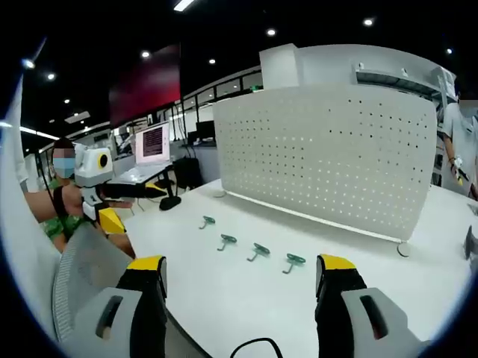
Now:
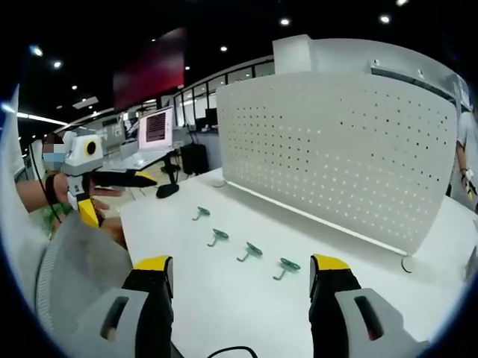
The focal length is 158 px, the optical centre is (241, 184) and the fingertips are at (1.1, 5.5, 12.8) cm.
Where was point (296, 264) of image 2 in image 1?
[301, 257]
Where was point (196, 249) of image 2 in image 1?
[206, 254]
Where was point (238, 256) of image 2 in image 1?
[248, 256]
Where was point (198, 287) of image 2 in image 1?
[213, 288]
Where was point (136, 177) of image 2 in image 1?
[147, 188]
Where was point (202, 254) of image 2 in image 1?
[212, 258]
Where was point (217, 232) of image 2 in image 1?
[225, 237]
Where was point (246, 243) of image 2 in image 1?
[254, 244]
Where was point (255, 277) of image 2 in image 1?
[264, 274]
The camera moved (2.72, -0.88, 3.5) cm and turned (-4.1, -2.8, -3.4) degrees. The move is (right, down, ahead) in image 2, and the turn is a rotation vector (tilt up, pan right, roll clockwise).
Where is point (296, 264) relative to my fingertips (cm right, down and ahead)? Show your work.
In image 1: (301, 257)
Lens distortion: significant, but it mostly cancels in the depth
With the camera's turn undone = (301, 257) rotated by (4.1, 2.8, 3.4) degrees = (304, 249)
Disparity in y = 249 - 264 = -15 px
Pixels from centre = 249 - 184 = 65 px
Depth = (focal length · move down - pixels from centre · move ahead) / disparity = (158 · (-0.88) - 65 · 3.5) / (-15) = (-139.04 - 227.5) / (-15) = -366.54 / (-15) = 24.4 cm
Right of the camera ≈ 9.8 cm
Down from the camera ≈ 14.1 cm
Offset = (right, down, depth) - fingertips = (9.8, 14.1, 24.4) - (1.1, 5.5, 12.8) = (8.7, 8.6, 11.6) cm
Would closing now pinch that exact spot? no
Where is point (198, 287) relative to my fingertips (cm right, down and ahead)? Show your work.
In image 1: (213, 288)
Lens distortion: too large to triangulate
Depth by eye ≈ 23.3 cm
Right of the camera ≈ -7.8 cm
Down from the camera ≈ 18.6 cm
Offset = (right, down, depth) - fingertips = (-7.8, 18.6, 23.3) - (1.1, 5.5, 12.8) = (-8.9, 13.1, 10.5) cm
Would closing now pinch that exact spot? no
